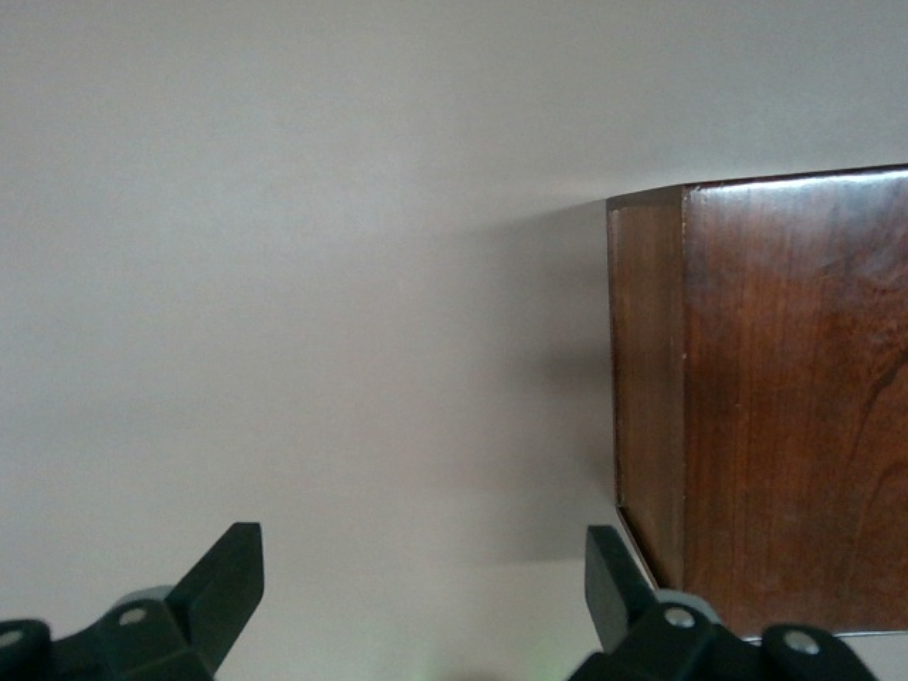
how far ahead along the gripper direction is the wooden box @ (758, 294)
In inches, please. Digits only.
8.2
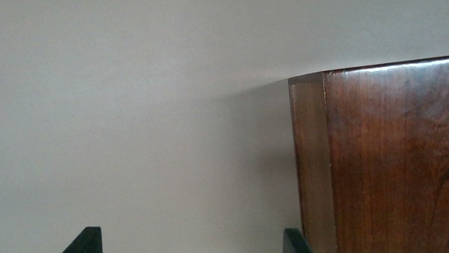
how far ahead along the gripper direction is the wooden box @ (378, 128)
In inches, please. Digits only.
8.2
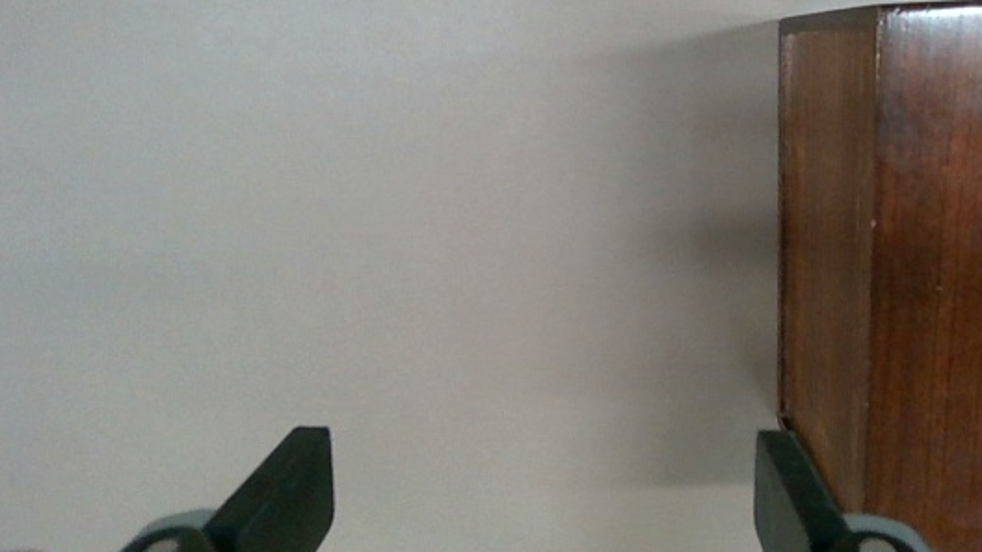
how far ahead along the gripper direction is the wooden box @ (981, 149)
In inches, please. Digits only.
8.6
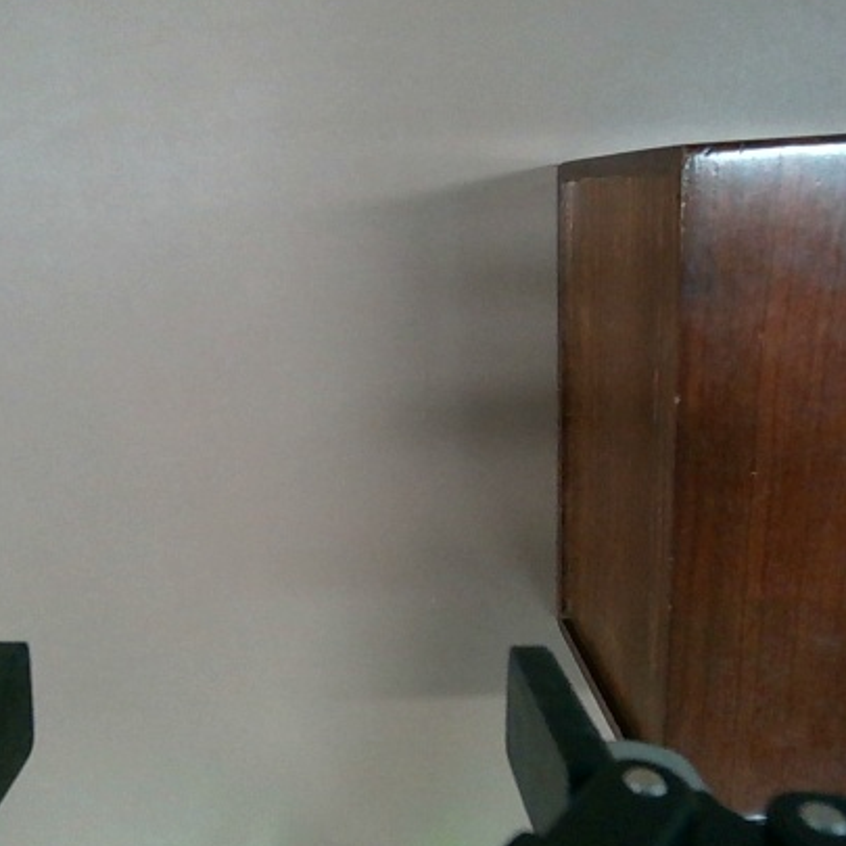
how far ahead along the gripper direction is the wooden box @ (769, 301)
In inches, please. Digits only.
8.1
